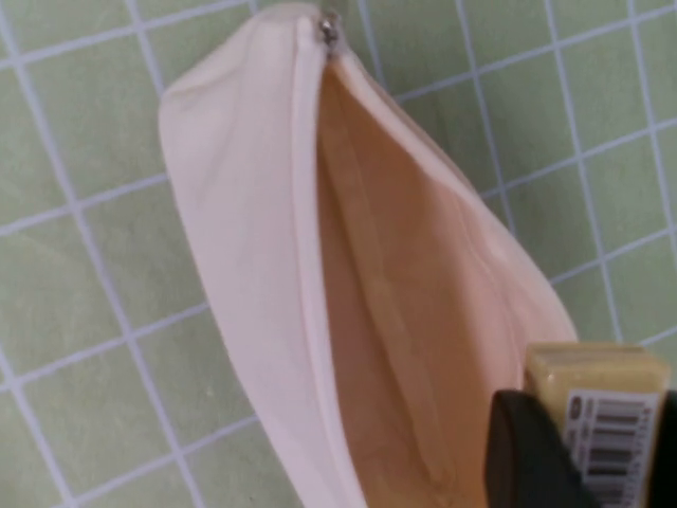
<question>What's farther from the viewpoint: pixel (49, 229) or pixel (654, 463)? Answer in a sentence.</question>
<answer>From the camera's viewpoint, the farther of pixel (49, 229) and pixel (654, 463) is pixel (49, 229).</answer>
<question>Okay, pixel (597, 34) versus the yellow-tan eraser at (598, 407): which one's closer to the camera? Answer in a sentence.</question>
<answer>Comparing pixel (597, 34) with the yellow-tan eraser at (598, 407), the nearer to the camera is the yellow-tan eraser at (598, 407).</answer>
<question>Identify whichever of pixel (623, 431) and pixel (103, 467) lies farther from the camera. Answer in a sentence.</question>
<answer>Of pixel (623, 431) and pixel (103, 467), the one with the larger depth is pixel (103, 467).</answer>
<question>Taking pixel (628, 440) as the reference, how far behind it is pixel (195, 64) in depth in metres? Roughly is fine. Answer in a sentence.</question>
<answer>The depth of pixel (195, 64) exceeds that of pixel (628, 440) by 0.12m.</answer>
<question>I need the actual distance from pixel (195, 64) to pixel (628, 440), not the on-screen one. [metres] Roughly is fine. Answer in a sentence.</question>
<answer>The distance of pixel (195, 64) from pixel (628, 440) is about 0.18m.</answer>
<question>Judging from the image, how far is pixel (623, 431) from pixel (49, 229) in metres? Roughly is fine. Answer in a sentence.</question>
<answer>From pixel (623, 431) to pixel (49, 229) it is 0.19m.</answer>
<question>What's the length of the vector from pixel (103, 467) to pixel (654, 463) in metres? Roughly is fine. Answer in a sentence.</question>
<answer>The distance from pixel (103, 467) to pixel (654, 463) is 0.19m.</answer>
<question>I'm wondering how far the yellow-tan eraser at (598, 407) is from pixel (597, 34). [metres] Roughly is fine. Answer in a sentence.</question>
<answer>The distance of pixel (597, 34) from the yellow-tan eraser at (598, 407) is about 0.23m.</answer>
